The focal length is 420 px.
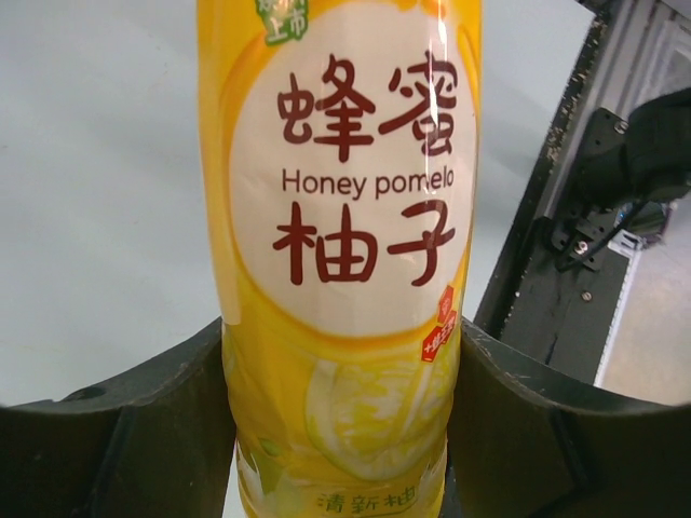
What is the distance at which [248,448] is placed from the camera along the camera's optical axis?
0.096 metres

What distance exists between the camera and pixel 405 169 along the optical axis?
0.235 feet

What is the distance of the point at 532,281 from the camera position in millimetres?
457

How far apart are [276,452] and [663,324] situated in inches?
21.59

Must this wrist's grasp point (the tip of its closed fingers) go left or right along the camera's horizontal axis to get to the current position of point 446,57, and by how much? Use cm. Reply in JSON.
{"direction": "right", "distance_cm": 1.8}

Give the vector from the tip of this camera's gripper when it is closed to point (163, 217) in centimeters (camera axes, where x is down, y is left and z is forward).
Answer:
(-5.9, 17.0, 23.9)

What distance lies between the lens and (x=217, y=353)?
10.5 centimetres

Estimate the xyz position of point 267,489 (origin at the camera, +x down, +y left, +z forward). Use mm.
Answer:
(53, 19, 97)

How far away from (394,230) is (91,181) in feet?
1.302

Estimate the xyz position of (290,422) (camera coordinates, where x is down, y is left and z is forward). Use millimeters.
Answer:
(32, 12, 85)

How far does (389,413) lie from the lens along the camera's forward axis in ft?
0.279

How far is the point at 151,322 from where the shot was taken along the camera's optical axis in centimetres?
37.2

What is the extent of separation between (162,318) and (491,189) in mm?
364

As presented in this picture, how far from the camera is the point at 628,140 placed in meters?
0.406

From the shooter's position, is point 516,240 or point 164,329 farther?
point 516,240

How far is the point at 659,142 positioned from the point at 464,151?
1.322 ft

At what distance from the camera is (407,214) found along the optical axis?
0.242 feet

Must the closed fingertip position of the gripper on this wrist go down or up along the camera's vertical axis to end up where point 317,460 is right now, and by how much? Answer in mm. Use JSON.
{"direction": "down", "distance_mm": 24}

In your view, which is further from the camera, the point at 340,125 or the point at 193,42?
the point at 193,42

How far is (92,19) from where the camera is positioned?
406 mm

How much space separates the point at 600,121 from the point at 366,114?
553mm

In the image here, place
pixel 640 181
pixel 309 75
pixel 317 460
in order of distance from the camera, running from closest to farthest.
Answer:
pixel 309 75 → pixel 317 460 → pixel 640 181

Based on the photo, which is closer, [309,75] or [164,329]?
[309,75]

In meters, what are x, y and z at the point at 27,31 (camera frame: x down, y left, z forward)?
(-0.215, 0.300, 0.391)

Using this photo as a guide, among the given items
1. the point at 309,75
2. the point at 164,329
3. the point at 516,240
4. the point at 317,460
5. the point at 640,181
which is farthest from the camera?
the point at 516,240

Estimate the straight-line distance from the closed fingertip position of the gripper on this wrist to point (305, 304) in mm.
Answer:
74

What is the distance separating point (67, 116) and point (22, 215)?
10.0 centimetres
